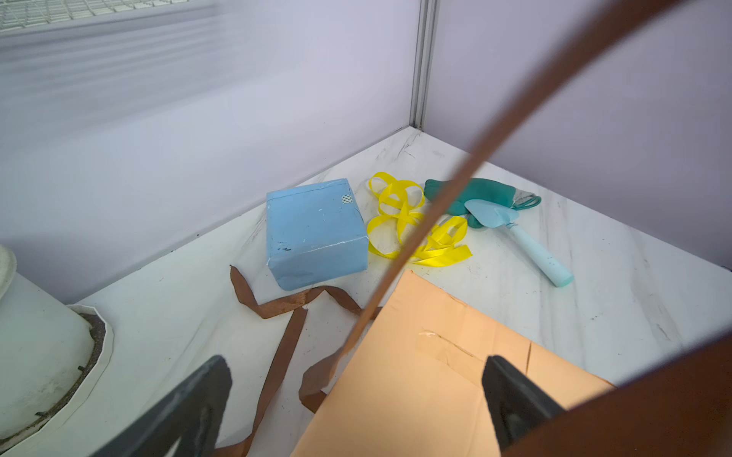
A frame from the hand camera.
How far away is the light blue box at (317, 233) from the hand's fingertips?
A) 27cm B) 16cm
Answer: A
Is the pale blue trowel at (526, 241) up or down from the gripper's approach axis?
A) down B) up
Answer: A
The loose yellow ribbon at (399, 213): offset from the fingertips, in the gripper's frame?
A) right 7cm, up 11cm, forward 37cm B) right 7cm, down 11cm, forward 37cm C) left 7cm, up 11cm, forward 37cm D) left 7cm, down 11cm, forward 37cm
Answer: B
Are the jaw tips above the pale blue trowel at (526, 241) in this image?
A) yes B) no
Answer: B
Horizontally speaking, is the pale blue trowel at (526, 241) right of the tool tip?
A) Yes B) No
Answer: A
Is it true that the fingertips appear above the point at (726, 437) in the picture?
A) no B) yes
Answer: B
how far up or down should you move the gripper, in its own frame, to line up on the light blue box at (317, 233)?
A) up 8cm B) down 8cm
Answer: B
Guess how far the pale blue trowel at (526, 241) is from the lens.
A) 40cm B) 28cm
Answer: A
